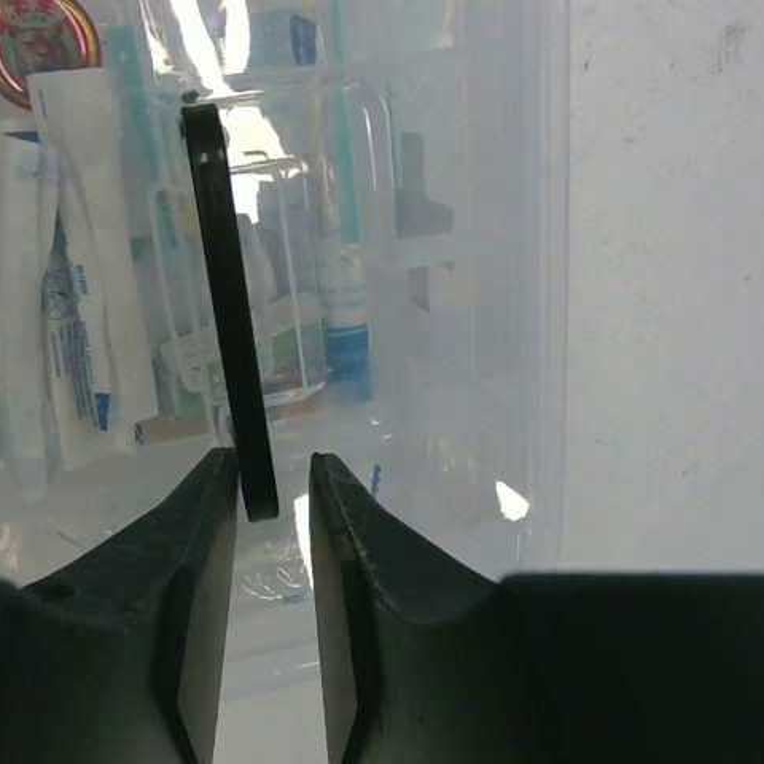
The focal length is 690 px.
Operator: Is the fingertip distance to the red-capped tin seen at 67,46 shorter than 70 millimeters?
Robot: nope
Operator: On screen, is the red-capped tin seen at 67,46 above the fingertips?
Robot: yep
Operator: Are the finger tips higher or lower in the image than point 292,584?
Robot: higher
